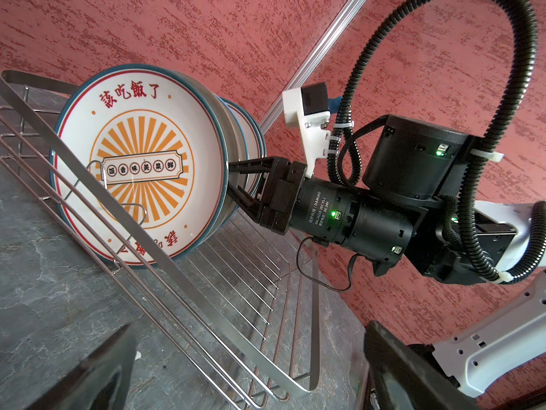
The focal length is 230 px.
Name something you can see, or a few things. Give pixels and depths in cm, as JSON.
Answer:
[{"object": "white bracket", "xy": [306, 127], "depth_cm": 24.1}]

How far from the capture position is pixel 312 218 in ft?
0.75

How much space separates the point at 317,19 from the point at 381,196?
2.500 feet

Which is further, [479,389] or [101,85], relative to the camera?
[479,389]

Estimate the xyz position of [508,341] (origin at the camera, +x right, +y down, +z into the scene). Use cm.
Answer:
(31.4, 17.0, 34.3)

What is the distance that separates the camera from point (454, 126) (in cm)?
68.0

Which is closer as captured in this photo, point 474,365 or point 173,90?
point 173,90

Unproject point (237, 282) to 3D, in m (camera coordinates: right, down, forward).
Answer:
(-0.065, 0.128, 0.404)

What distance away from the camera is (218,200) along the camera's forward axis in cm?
23.3

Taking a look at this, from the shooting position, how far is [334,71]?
826mm

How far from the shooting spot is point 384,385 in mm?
88

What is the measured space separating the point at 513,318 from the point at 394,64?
679 millimetres

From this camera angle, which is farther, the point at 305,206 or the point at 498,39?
the point at 498,39

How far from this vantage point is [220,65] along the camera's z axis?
62.1cm

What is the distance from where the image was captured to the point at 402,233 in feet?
0.72

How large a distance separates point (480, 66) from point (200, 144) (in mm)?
800

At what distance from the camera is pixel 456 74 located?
68.2 centimetres

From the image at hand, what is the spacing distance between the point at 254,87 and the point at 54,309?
2.436ft
